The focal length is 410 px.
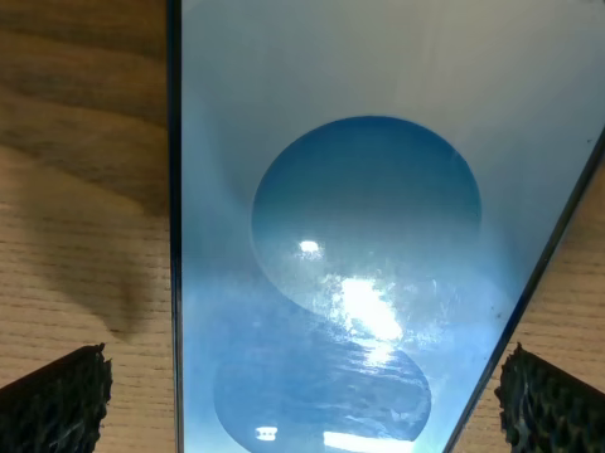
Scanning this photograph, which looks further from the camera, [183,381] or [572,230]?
[183,381]

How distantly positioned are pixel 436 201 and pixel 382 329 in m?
0.035

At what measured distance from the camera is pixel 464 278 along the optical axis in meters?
0.094

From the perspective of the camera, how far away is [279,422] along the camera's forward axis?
0.378 feet

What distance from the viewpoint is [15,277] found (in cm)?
9.7

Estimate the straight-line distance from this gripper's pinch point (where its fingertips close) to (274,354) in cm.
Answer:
1.2

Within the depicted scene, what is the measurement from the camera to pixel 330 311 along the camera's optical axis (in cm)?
9.8

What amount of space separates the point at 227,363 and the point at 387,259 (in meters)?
0.050

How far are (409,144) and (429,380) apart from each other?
6.6cm

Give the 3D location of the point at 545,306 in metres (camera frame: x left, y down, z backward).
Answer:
(-0.059, 0.019, -0.098)

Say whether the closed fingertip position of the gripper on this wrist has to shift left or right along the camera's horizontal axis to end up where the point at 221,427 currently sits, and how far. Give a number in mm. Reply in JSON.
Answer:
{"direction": "left", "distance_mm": 24}

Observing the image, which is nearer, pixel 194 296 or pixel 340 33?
pixel 340 33

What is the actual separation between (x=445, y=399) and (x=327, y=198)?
6.9 cm

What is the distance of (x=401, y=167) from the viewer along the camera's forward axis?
0.269ft

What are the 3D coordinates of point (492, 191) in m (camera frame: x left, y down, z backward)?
(-0.039, -0.007, -0.084)

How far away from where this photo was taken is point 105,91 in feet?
0.250

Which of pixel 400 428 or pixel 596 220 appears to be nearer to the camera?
pixel 596 220

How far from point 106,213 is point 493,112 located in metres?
0.081

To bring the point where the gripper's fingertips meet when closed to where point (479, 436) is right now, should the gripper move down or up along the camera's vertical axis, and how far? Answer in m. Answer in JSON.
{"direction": "down", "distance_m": 0.030}

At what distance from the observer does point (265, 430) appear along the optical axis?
11.8 cm

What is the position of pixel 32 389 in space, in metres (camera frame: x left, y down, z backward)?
(0.047, 0.029, -0.071)

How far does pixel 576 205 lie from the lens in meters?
0.085

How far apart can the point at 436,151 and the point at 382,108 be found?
0.014 metres

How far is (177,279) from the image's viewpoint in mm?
96

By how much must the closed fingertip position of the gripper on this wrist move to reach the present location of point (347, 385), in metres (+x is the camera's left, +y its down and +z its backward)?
(-0.011, 0.009, -0.013)
